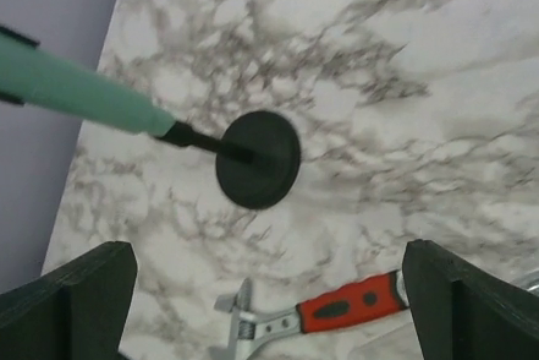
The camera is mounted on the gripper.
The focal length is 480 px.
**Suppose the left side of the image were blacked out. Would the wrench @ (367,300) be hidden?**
no

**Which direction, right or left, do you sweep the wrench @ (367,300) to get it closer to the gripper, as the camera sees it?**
left

